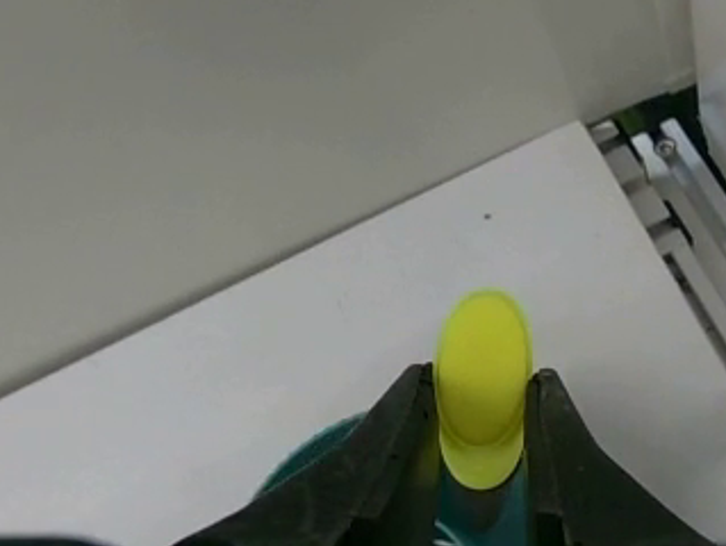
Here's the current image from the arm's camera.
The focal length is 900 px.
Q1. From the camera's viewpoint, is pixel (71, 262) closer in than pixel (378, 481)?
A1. no

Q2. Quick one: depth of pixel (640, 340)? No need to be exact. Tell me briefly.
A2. 411 millimetres, roughly.

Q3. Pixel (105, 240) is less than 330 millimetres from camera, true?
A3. no

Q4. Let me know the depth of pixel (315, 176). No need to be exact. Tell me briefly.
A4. Somewhere near 443 millimetres.

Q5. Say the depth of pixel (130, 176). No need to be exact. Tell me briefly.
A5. It's 404 millimetres away.

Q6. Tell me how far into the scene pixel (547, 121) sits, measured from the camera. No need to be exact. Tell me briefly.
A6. It's roughly 463 millimetres from the lens.

